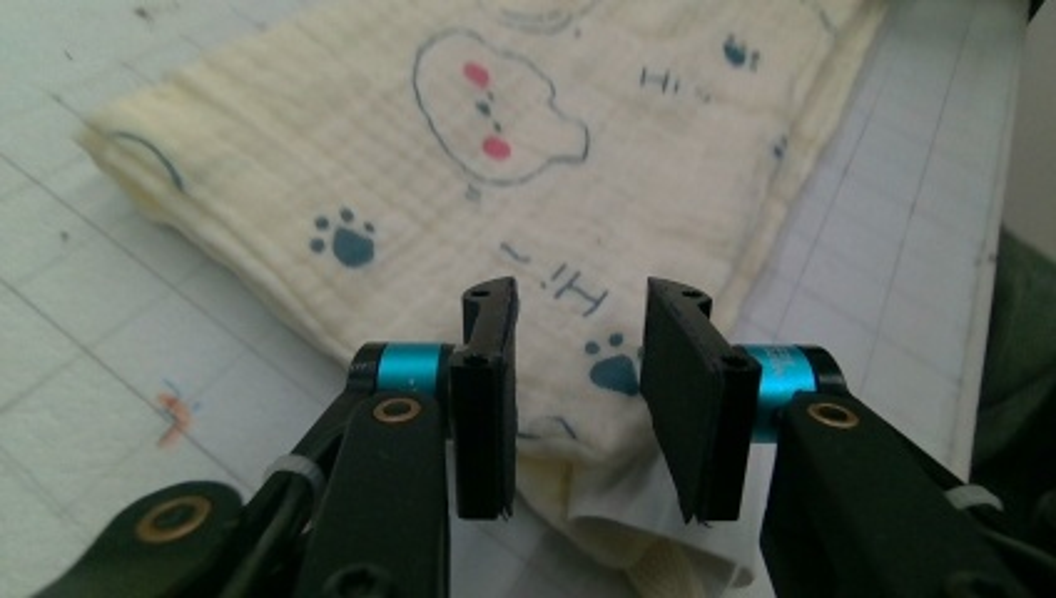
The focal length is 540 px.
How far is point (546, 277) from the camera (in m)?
0.122
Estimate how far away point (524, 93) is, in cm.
16.8
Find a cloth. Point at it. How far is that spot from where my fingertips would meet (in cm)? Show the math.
Where the fingertips would meet: pixel (574, 334), depth ~ 11.4 cm
Cloth: pixel (409, 150), depth ~ 14.3 cm
Ahead = object depth - fingertip depth = 14.3 - 11.4 = 2.9 cm
Right of the fingertips ~ -4.1 cm
Down from the fingertips ~ -4.7 cm
Distance = sqrt(ahead**2 + right**2 + down**2) = sqrt(2.9**2 + (-4.1)**2 + (-4.7)**2) = 6.9 cm
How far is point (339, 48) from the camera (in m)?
0.152
